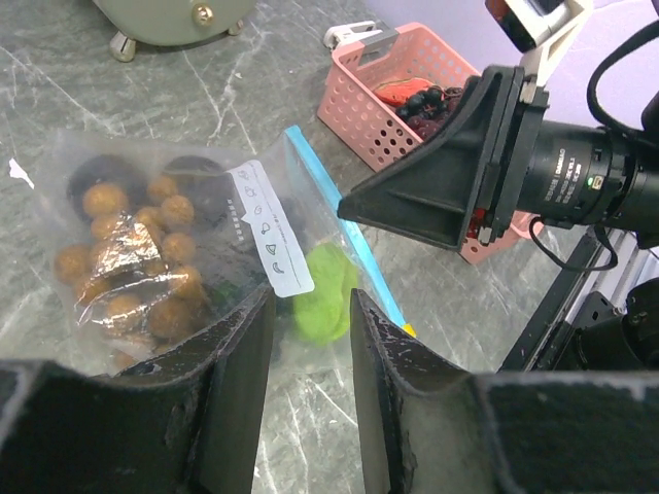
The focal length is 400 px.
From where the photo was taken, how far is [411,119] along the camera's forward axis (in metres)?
0.45

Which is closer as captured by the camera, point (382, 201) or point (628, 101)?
point (382, 201)

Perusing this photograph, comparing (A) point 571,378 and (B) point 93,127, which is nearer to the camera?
(A) point 571,378

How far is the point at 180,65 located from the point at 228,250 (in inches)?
11.76

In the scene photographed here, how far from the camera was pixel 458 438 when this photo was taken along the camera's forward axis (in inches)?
1.49

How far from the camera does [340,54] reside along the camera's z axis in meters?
0.44

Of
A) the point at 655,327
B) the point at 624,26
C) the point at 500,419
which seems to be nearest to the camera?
the point at 500,419

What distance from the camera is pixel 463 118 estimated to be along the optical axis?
8.31 inches

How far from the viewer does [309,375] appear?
13.36 inches

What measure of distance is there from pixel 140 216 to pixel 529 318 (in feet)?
1.40

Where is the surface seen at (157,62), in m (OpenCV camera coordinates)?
(-0.194, -0.213, 0.452)

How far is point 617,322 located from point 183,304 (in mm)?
433

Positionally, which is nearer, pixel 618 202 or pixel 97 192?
pixel 618 202

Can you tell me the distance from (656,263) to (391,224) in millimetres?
608

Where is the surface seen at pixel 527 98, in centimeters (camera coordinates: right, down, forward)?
(10.2, -7.8, 20.4)

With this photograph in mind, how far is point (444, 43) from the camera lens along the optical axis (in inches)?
21.59

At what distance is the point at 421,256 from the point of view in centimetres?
45.3

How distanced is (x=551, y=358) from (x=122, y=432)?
1.626 ft

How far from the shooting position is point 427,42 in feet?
1.83

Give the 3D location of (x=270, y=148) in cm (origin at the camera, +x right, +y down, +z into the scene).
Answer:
(-6.4, -11.1, 44.2)

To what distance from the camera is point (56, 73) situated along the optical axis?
0.40 meters

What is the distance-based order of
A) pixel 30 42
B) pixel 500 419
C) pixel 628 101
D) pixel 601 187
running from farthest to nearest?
pixel 628 101, pixel 30 42, pixel 601 187, pixel 500 419

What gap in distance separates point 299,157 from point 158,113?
15.3cm
